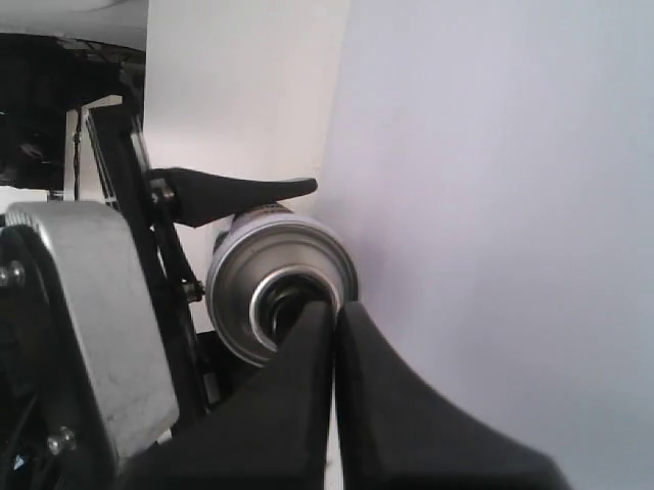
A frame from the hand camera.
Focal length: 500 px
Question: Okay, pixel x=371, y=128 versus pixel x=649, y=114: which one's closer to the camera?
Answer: pixel x=649, y=114

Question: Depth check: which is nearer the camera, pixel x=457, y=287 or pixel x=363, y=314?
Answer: pixel x=363, y=314

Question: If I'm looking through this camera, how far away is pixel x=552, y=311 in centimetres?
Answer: 19.6

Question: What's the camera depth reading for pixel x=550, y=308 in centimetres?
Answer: 19.7

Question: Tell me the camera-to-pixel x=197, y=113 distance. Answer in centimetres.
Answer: 55.4

